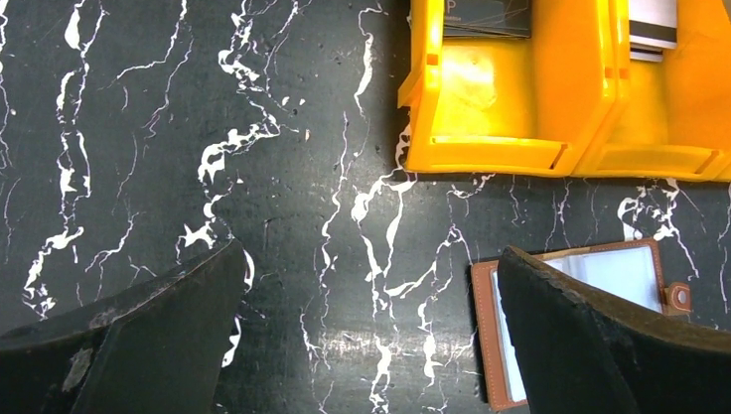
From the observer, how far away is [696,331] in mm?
76

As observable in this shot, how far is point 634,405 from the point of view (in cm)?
7.1

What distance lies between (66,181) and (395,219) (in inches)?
8.65

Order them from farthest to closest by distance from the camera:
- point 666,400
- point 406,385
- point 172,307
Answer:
1. point 406,385
2. point 172,307
3. point 666,400

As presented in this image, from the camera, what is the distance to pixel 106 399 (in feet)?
0.248

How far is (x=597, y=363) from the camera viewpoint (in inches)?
3.27

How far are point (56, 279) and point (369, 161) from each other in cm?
21.8

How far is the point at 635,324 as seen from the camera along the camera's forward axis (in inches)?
3.12

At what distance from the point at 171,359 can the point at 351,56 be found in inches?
10.34

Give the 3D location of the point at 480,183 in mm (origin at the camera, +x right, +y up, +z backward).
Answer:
(87, 18, -322)

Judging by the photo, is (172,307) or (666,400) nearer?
(666,400)

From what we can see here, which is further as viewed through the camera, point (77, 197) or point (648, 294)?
point (648, 294)

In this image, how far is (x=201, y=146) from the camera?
0.294m

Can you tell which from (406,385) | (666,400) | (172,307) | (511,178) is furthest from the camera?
(511,178)

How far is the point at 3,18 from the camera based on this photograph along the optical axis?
0.924ft

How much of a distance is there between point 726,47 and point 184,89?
38.5 cm

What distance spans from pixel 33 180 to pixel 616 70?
14.67 inches

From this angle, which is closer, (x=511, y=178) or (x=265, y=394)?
(x=265, y=394)

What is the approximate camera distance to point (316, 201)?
0.993 feet

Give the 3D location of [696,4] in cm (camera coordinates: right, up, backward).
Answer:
(25.7, 15.7, -32.2)

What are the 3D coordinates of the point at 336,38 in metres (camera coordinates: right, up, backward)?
(-0.021, 0.124, -0.314)

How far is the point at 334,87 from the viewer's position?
31.1 cm

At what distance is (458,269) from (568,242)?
3.65 inches
